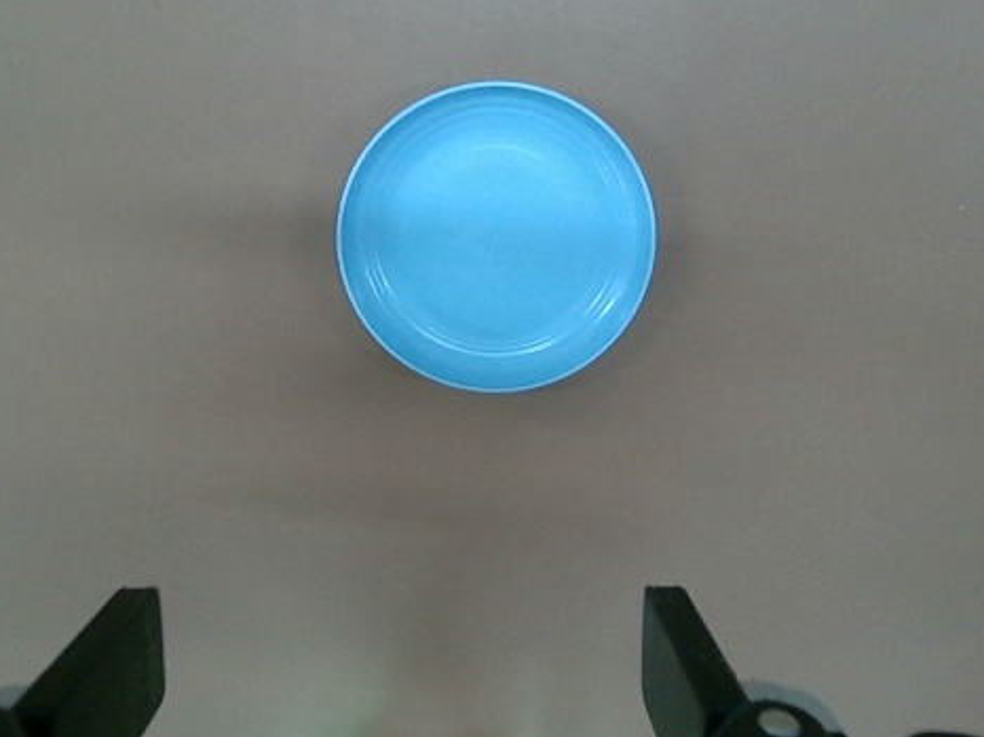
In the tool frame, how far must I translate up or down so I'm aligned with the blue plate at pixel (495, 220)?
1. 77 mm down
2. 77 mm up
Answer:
2.
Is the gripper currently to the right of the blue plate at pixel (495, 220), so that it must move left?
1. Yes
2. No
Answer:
2.
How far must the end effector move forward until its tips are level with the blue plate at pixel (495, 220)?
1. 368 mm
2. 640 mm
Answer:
1.
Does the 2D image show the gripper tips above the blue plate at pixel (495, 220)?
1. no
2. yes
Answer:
1.
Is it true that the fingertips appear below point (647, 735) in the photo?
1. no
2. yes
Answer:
1.
